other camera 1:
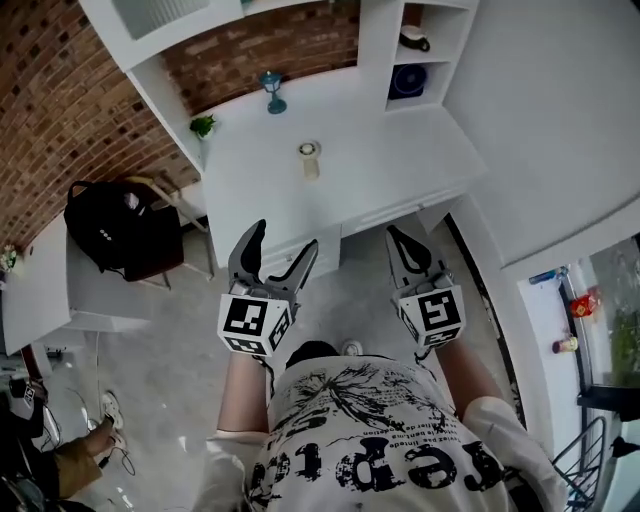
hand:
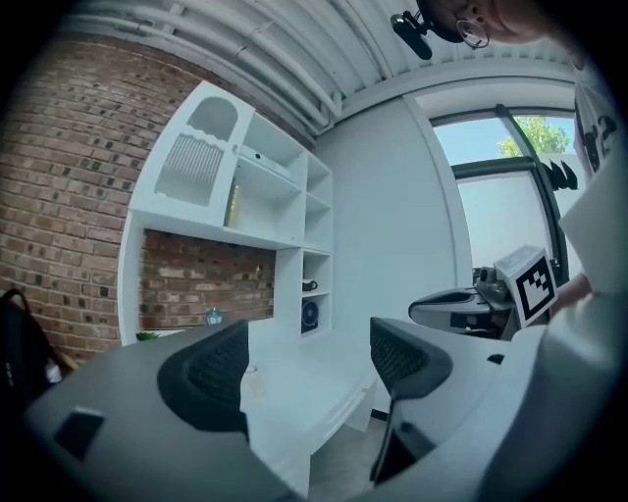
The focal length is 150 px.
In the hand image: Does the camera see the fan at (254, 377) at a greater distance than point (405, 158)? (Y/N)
N.
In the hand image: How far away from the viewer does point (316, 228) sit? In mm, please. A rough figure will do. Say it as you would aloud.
One thousand one hundred thirty millimetres.
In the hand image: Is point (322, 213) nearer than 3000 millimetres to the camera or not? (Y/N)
Y.
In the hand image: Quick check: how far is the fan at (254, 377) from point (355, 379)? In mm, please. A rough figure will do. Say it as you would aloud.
Three hundred seventy-six millimetres.
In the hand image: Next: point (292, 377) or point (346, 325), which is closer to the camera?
Point (292, 377).
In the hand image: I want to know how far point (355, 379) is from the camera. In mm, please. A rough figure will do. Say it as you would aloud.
Four hundred forty-five millimetres.
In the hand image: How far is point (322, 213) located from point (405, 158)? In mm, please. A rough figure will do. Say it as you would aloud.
Seven hundred twenty-six millimetres.
